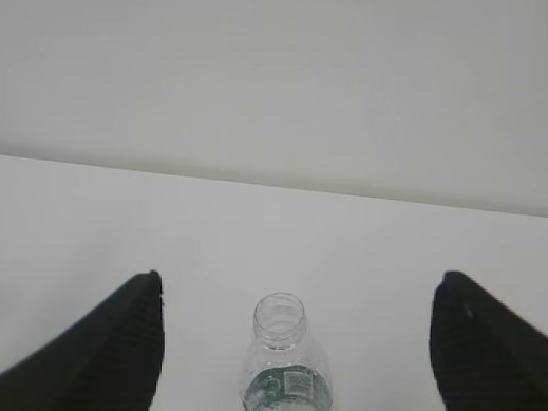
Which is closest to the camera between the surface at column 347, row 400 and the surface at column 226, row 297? surface at column 347, row 400
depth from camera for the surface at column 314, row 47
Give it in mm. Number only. 508
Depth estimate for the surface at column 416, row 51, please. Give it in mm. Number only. 484
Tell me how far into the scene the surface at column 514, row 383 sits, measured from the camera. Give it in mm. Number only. 80
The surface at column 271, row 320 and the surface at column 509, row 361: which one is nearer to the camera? surface at column 509, row 361
